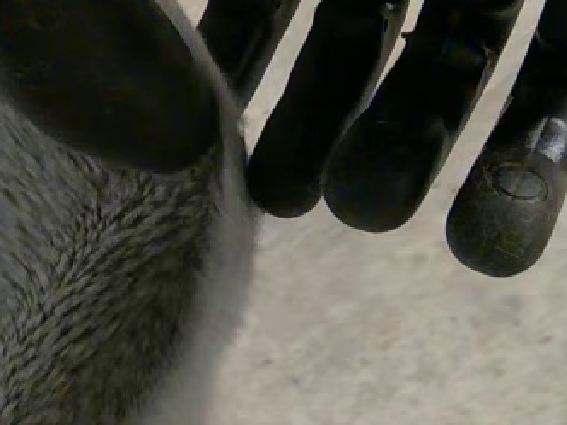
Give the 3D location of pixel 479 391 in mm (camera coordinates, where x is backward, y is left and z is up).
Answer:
(-650, -193, -177)

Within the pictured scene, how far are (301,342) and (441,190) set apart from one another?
0.719ft

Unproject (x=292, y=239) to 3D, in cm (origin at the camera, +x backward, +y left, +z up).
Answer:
(-75.1, -1.1, -3.1)

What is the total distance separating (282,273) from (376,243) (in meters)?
0.110

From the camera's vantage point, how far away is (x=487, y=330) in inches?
25.98

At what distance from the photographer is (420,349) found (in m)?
0.678

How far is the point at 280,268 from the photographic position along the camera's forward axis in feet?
2.455

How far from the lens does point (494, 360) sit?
652 millimetres

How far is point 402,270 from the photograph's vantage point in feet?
2.302

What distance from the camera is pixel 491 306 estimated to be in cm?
66.4

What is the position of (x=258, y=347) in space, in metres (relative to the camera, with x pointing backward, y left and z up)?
(-0.738, 0.027, -0.150)

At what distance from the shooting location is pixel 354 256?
72.2 centimetres

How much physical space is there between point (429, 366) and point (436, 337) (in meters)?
0.030

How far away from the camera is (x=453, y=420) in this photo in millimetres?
652

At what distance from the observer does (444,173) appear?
706 millimetres
